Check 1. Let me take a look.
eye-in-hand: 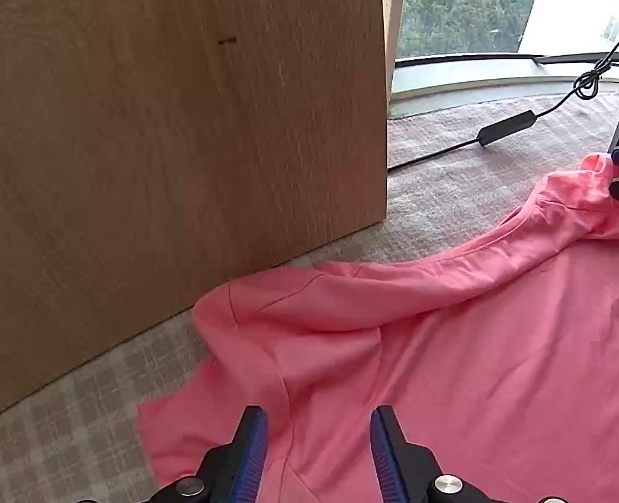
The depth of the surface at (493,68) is 43.9 cm.
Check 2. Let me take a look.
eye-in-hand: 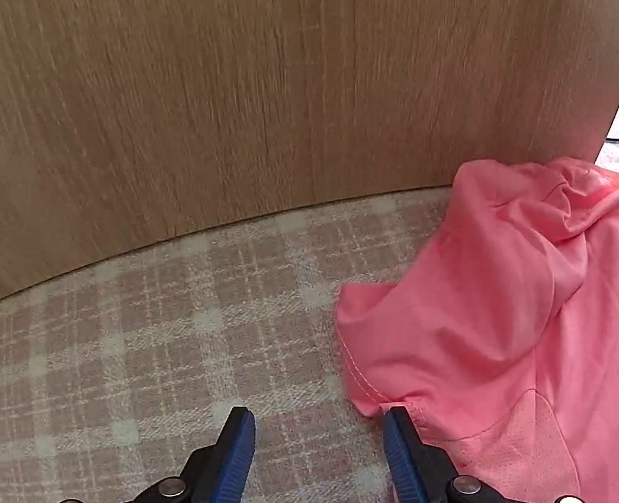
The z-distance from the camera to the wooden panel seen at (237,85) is 13.6 cm.
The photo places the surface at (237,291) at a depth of 18.4 cm.
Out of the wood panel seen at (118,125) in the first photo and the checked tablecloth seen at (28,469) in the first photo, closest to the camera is the wood panel.
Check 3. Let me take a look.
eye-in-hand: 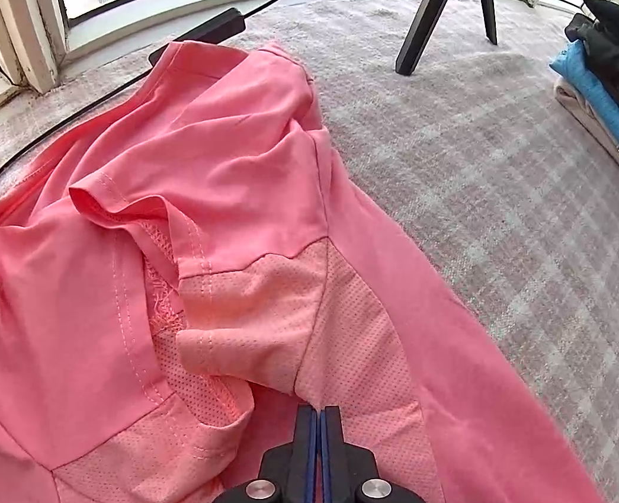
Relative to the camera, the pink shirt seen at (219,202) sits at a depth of 15.1 cm.
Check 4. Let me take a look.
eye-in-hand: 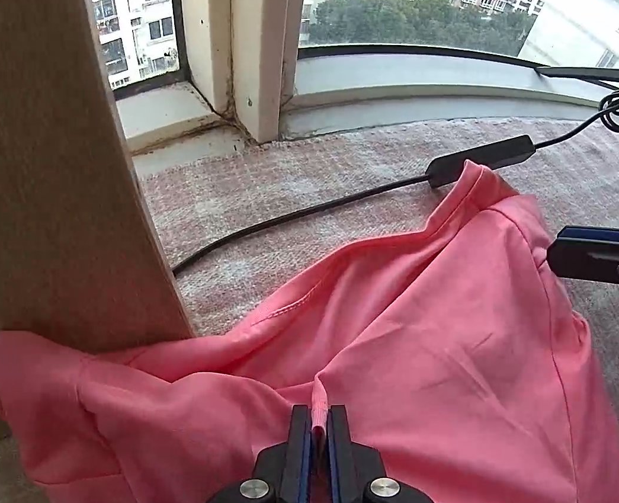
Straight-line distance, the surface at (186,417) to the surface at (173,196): 17.3 cm.
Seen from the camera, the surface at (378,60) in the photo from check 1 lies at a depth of 17.8 cm.
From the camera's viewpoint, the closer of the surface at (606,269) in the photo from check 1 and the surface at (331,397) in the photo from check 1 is the surface at (331,397) in the photo from check 1.
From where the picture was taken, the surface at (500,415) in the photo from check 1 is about 19.1 cm away.
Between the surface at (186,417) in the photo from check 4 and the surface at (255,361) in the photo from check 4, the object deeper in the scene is the surface at (255,361) in the photo from check 4.
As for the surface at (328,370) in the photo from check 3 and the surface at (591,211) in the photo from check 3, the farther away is the surface at (591,211) in the photo from check 3.
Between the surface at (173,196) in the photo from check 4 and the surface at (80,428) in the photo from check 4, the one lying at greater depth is the surface at (173,196) in the photo from check 4.
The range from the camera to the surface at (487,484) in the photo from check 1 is 16.7 cm.
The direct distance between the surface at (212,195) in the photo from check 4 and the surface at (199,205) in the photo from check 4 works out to 1.2 cm.
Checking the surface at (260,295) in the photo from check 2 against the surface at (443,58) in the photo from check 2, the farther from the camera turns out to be the surface at (260,295) in the photo from check 2.
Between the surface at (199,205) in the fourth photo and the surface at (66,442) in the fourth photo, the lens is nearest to the surface at (66,442) in the fourth photo.
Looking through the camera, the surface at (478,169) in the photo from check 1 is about 32.2 cm away.
